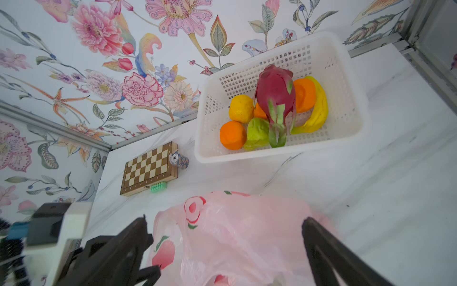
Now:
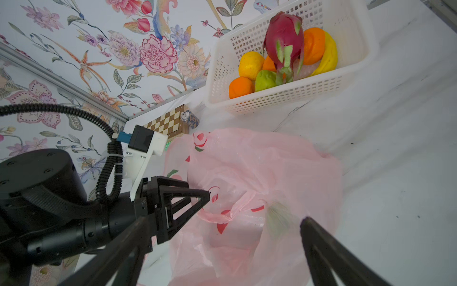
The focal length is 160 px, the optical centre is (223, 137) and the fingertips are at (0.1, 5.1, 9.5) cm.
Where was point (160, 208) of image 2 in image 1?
out of view
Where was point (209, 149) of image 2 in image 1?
[203, 225]
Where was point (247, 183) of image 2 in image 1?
[250, 276]
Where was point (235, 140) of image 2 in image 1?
[233, 213]
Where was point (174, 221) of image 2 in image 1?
out of view
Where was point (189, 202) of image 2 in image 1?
out of view
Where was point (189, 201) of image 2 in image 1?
out of view
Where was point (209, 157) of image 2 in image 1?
[204, 235]
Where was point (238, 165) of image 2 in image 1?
[238, 249]
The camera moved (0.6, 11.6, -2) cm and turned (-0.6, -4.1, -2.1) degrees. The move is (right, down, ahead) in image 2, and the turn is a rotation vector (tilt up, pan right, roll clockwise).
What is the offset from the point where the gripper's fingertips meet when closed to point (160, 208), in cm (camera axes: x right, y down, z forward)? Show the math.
Same point in image 1: out of view, so can't triangulate
Estimated depth ~ 20.1 cm
Right of the camera ~ -7.9 cm
Down from the camera ~ 8.4 cm
Offset = (right, down, depth) - fingertips = (-7.9, 8.4, 20.1) - (0.1, 5.1, 9.5) = (-8.0, 3.3, 10.6) cm
Would closing now pinch that exact spot? no
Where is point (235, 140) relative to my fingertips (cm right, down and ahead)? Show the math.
Same point in image 1: (233, 213)
Lens distortion: small
Corrected for the turn = (233, 213) rotated by (0.6, 4.1, 2.1) degrees = (242, 212)
Shift in y = 212 - 140 = 72 px
Pixels from centre = 212 - 137 = 75 px
Depth = (focal length * move down - pixels from centre * move ahead) / shift = (160 * 11.6 - 75 * (-2)) / 72 = (1856 - (-150)) / 72 = 2006 / 72 = 27.9 cm
Right of the camera = (x - centre x) * depth / focal length = (235 - 223) * 27.9 / 160 = 2.1 cm
Down from the camera = (y - centre y) * depth / focal length = (140 - 137) * 27.9 / 160 = 0.5 cm
Offset = (right, down, depth) - fingertips = (2.1, 0.5, 27.9) - (0.1, 5.1, 9.5) = (2.0, -4.6, 18.4) cm
Would closing now pinch that exact spot? no
